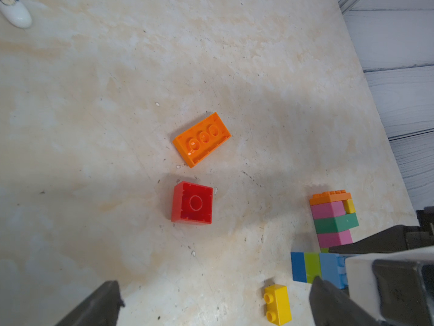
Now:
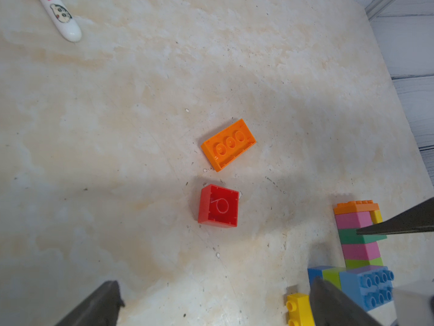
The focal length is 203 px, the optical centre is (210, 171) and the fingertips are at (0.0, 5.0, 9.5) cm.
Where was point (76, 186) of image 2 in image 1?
[31, 189]
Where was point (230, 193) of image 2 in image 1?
[204, 190]
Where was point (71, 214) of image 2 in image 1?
[25, 220]
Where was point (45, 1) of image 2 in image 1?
out of view
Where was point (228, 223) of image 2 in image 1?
[202, 221]
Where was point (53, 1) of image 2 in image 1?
out of view
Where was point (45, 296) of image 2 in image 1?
out of view
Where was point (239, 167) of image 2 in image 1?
[214, 163]
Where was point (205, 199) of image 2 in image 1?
[177, 197]
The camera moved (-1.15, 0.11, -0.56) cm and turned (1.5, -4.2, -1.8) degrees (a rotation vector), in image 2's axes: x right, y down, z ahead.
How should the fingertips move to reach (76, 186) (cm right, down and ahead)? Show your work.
Same point in image 1: (31, 189)
Lens distortion: small
Corrected for the turn = (31, 189) rotated by (-1.5, 4.2, 1.8) degrees = (55, 188)
Disparity in x = 55 − 76 = -21 px
Pixels from centre = 55 − 210 = -155 px
Depth = (focal length × move right − pixels from centre × move ahead) / disparity = (203 × (-1.15) − (-155) × (-0.56)) / (-21) = (-233.45 − 86.8) / (-21) = -320.25 / (-21) = 15.2 cm
Right of the camera = (x − centre x) × depth / focal length = (76 − 210) × 15.2 / 203 = -10.0 cm
Down from the camera = (y − centre y) × depth / focal length = (186 − 171) × 15.2 / 203 = 1.1 cm
From the fingertips = (right, down, depth) − fingertips = (-10.0, 1.1, 15.2) − (0.0, 5.0, 9.5) = (-10.0, -3.9, 5.7) cm
Between the fingers? no
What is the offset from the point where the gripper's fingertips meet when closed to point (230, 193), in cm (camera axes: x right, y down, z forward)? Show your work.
Same point in image 1: (204, 190)
Lens distortion: small
Corrected for the turn = (204, 190) rotated by (-1.5, 4.2, 1.8) degrees = (218, 195)
Disparity in x = 218 − 230 = -12 px
Pixels from centre = 218 − 210 = 8 px
Depth = (focal length × move right − pixels from centre × move ahead) / disparity = (203 × (-1.15) − 8 × (-0.56)) / (-12) = (-233.45 − (-4.48)) / (-12) = -228.97 / (-12) = 19.1 cm
Right of the camera = (x − centre x) × depth / focal length = (230 − 210) × 19.1 / 203 = 1.9 cm
Down from the camera = (y − centre y) × depth / focal length = (193 − 171) × 19.1 / 203 = 2.1 cm
From the fingertips = (right, down, depth) − fingertips = (1.9, 2.1, 19.1) − (0.0, 5.0, 9.5) = (1.9, -2.9, 9.6) cm
Between the fingers? no
